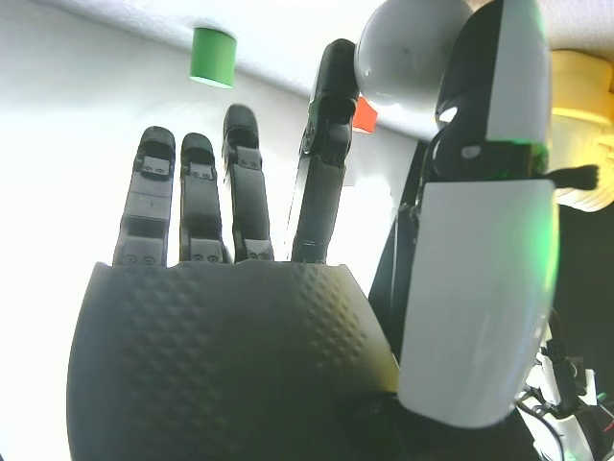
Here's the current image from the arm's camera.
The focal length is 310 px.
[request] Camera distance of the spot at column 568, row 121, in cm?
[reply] The spot at column 568, row 121 sits about 12.1 cm away.
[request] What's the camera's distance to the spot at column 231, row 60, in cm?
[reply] Somewhere near 21.5 cm.
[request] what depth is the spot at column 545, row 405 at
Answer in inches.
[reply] The depth is 10.1 in.
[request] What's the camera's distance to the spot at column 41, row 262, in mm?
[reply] It's about 274 mm away.
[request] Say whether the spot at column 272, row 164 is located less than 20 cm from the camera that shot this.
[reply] No.
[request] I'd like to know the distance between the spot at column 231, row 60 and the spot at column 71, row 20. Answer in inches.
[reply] Best guess: 5.4 in.
